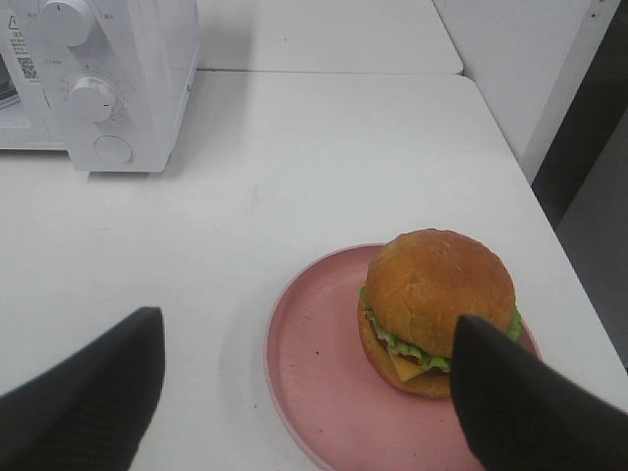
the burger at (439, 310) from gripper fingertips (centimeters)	21
